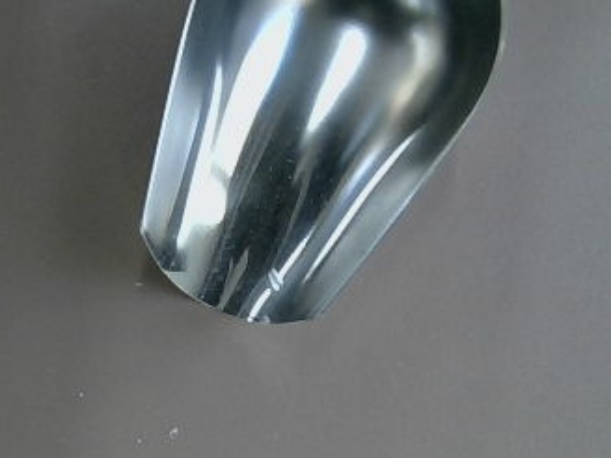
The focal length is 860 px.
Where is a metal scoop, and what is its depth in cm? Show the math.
Location: (341, 45)
Endpoints: (177, 64), (451, 142)
Size in pixels = sqrt((451 - 177)^2 + (142 - 64)^2) = 285 px
True size ≈ 9.2 cm
Distance from the camera = focal length * true size / size in pixels = 860 * 9.2 / 285 = 27.8 cm
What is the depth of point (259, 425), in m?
0.313
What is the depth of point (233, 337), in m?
0.312
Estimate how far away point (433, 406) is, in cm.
31.4
